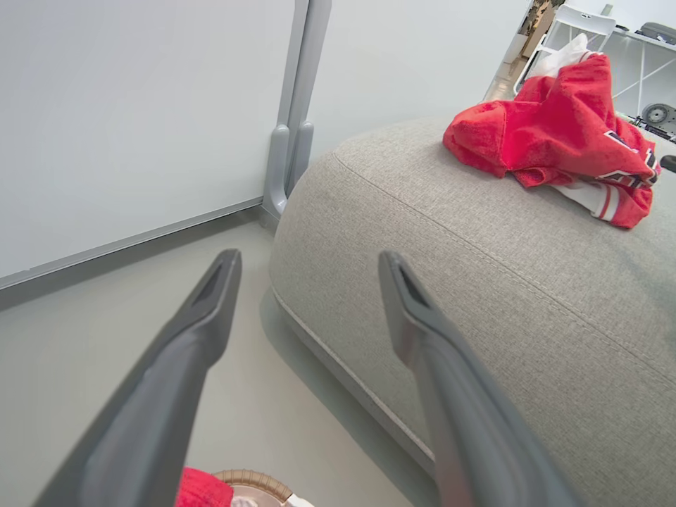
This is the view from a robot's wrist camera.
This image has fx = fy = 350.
Can you estimate how far the spot at pixel (46, 191) is from the spot at pixel (537, 365)? Use centimetres. Answer: 56.5
Report the depth value at the spot at pixel (542, 215). Use centimetres. Answer: 33.7
Which is nearer in depth, the spot at pixel (240, 202) or the spot at pixel (260, 336)? Answer: spot at pixel (260, 336)
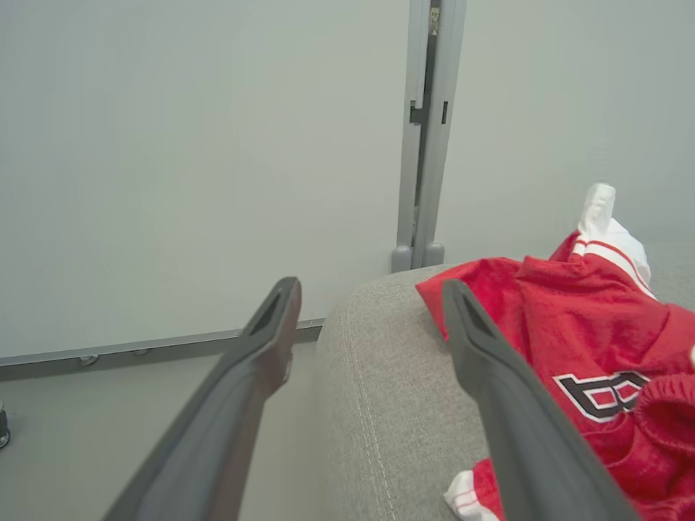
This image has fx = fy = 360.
Can you estimate how far the spot at pixel (89, 310) is from the spot at pixel (616, 278)? Use centimetres. Answer: 77.5
Report the depth value at the spot at pixel (665, 82). Use centimetres. Answer: 60.4
Which is nearer in depth, the spot at pixel (426, 292) or the spot at pixel (111, 323)? Answer: spot at pixel (426, 292)
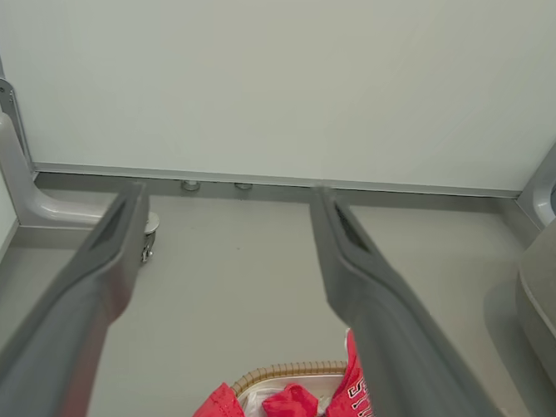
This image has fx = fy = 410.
Can you estimate how far the spot at pixel (214, 172) is from the spot at pixel (552, 123)? Use centimetres. Answer: 59.7
Report the depth value at the spot at pixel (214, 172). Use centimetres. Answer: 71.9
Which is nearer in depth, the spot at pixel (20, 360) or the spot at pixel (234, 409)? Answer: spot at pixel (20, 360)
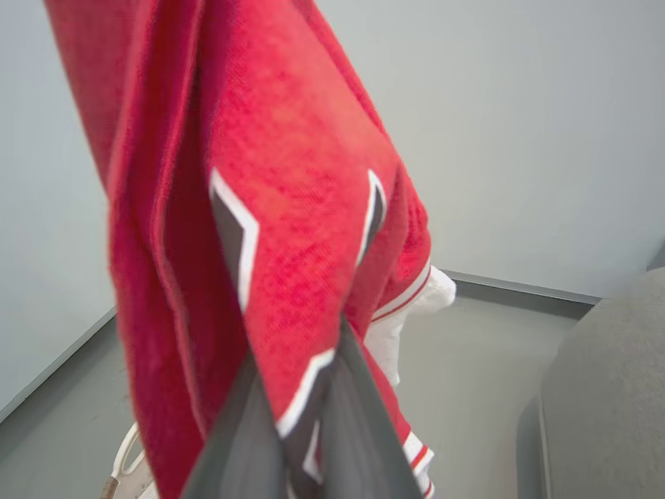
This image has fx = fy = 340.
Can you estimate how far the spot at pixel (428, 55) is from the spot at pixel (33, 152)? Use centimetres. Answer: 60.5
Report the depth value at the spot at pixel (95, 342). Use centimetres. Answer: 66.9
